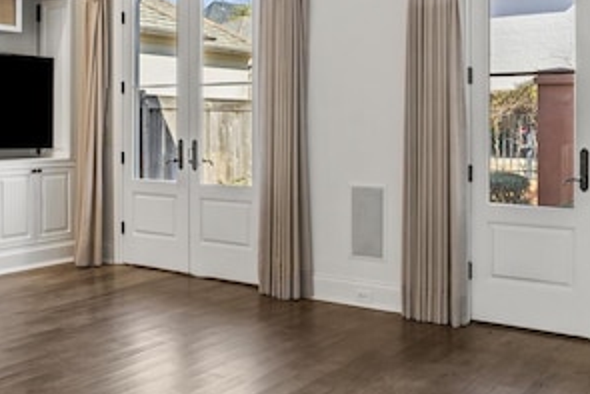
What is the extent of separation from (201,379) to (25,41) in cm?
444

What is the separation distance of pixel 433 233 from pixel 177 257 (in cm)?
251

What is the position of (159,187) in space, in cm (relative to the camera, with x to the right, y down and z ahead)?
(-117, -9, 660)

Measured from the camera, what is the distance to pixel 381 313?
5.24 meters

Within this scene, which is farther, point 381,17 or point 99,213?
point 99,213

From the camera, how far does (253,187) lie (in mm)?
5998

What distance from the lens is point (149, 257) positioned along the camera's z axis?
6.74m

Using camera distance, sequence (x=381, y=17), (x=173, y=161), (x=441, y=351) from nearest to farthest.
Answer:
1. (x=441, y=351)
2. (x=381, y=17)
3. (x=173, y=161)

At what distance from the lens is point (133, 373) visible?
13.0 feet

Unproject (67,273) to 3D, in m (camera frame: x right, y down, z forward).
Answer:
(-1.94, 0.64, 6.60)

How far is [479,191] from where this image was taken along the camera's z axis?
489 centimetres

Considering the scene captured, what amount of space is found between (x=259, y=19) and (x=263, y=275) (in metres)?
1.96

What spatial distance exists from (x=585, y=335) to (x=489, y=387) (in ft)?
3.73

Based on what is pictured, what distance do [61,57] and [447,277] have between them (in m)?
4.18

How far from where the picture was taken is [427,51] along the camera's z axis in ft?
16.0

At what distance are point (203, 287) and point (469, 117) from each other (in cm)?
249

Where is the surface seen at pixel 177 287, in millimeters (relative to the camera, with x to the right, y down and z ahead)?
(-919, 699, 6023)

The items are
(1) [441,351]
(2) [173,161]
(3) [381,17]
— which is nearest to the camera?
(1) [441,351]

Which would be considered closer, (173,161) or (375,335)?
(375,335)

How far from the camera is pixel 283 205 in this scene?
18.4 ft

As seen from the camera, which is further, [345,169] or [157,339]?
[345,169]

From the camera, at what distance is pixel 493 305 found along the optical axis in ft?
16.0

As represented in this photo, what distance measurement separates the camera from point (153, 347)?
174 inches
